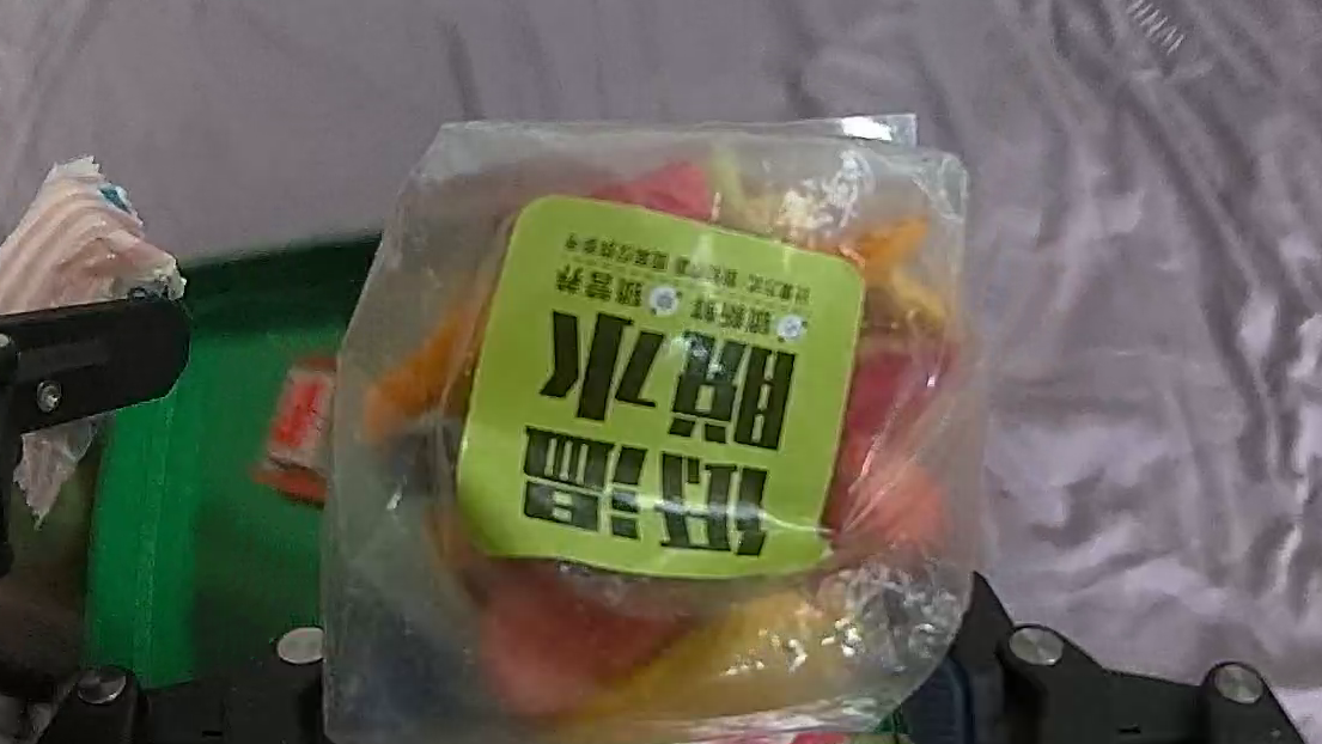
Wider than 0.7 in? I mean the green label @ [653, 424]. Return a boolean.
True
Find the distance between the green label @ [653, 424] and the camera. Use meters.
0.071 m or so.
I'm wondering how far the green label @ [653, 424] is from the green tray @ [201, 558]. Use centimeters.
26.4 cm or so.
